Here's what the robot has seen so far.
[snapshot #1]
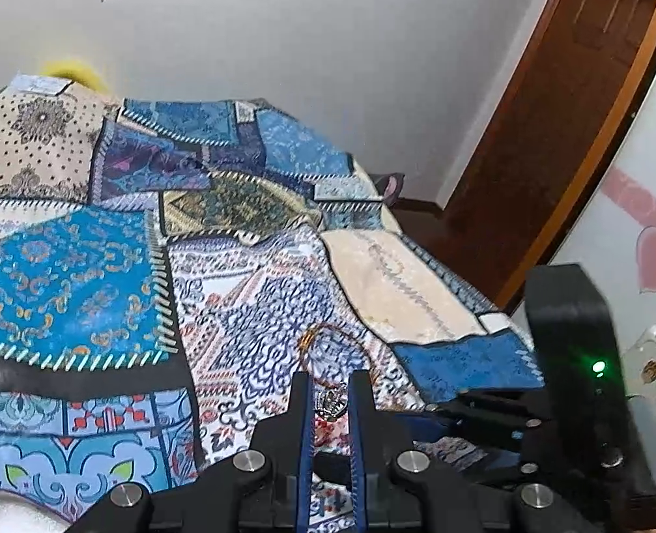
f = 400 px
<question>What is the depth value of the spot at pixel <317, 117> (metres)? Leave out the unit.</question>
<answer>1.72</answer>
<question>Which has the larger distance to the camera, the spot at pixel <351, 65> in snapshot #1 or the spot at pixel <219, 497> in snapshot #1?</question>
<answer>spot at pixel <351, 65> in snapshot #1</answer>
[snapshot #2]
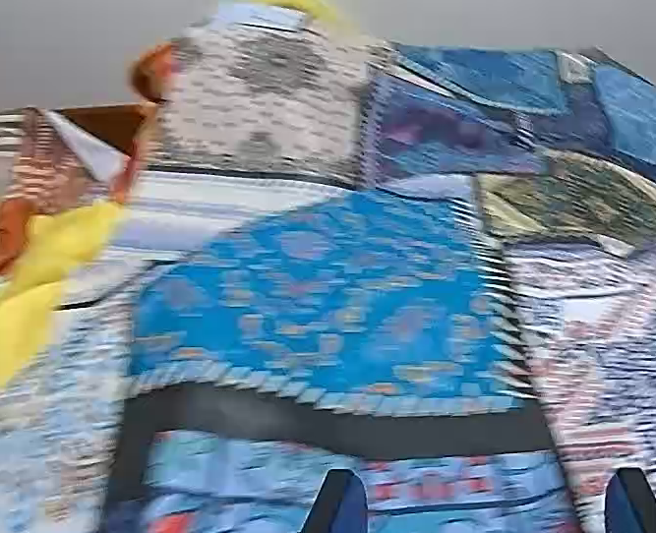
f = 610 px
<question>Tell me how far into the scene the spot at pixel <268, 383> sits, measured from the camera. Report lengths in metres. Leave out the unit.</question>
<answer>0.30</answer>
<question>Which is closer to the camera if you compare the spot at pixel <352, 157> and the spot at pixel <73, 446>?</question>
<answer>spot at pixel <73, 446></answer>
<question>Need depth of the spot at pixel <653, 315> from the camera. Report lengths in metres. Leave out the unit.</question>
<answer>0.32</answer>
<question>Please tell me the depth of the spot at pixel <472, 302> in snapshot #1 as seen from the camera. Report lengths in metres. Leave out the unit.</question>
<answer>0.48</answer>
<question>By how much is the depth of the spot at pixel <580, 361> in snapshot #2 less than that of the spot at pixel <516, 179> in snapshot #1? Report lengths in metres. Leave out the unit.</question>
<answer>1.61</answer>
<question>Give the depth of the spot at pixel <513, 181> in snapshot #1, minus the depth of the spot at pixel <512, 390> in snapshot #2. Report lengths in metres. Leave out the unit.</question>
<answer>1.63</answer>
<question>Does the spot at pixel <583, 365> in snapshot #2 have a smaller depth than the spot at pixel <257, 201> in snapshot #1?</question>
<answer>Yes</answer>
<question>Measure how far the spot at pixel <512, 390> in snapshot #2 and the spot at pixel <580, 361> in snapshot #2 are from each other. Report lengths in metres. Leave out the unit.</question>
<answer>0.04</answer>
